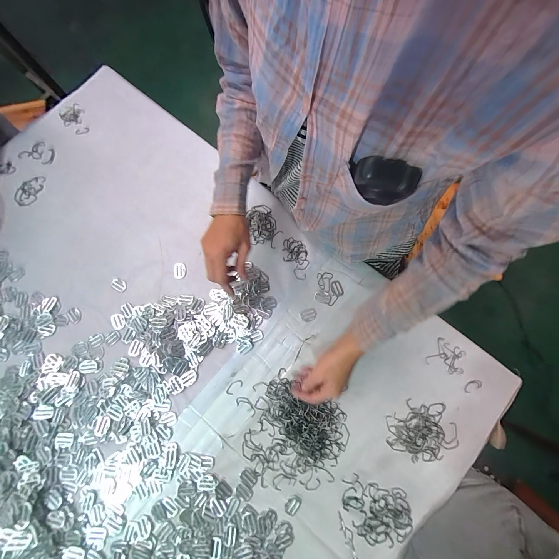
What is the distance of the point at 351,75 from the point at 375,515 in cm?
65.7

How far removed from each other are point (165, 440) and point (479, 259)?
0.59 metres

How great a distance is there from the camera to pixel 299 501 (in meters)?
0.46

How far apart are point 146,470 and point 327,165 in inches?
23.98

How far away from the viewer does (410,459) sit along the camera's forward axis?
47.6 cm

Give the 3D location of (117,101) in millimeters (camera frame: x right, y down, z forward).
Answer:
(-415, -455, 643)

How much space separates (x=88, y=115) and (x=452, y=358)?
3.336 feet

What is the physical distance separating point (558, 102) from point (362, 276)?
0.43 m

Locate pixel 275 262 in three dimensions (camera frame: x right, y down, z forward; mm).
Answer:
(-8, -37, 552)

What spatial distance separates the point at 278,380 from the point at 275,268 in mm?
231

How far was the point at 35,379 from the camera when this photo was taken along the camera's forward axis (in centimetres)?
50.9

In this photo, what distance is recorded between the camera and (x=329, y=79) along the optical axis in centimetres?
19.7

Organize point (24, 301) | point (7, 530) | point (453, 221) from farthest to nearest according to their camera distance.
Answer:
point (24, 301) → point (7, 530) → point (453, 221)

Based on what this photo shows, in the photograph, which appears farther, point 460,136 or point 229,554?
point 229,554

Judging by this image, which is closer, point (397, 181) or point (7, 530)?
point (397, 181)

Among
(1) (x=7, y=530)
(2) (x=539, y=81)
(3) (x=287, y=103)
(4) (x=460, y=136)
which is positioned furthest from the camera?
(1) (x=7, y=530)

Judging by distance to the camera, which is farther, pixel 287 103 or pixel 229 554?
pixel 229 554

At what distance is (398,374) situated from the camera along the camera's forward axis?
50.9 cm

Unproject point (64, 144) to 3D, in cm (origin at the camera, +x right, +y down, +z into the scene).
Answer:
(-52.0, -32.7, 60.6)

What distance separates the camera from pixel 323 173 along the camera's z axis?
0.852 feet

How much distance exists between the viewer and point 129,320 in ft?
1.73

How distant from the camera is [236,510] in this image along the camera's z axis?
0.46m

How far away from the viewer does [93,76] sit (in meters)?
0.65
